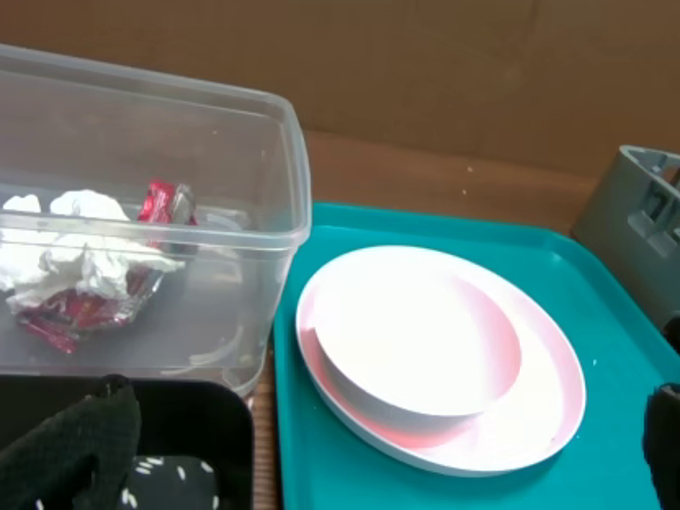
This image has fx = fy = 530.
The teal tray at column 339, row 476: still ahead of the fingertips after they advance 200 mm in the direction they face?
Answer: No
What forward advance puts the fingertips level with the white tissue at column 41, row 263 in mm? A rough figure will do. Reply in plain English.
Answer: 117 mm.
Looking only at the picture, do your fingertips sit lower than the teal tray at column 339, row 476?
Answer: No.
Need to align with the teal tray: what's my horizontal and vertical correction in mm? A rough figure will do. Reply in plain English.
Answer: Approximately 26 mm left and 156 mm down.
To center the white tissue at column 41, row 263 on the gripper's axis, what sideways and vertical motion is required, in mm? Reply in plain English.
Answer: The in-plane displacement from the gripper axis to the white tissue at column 41, row 263 amounts to 146 mm left and 42 mm down.
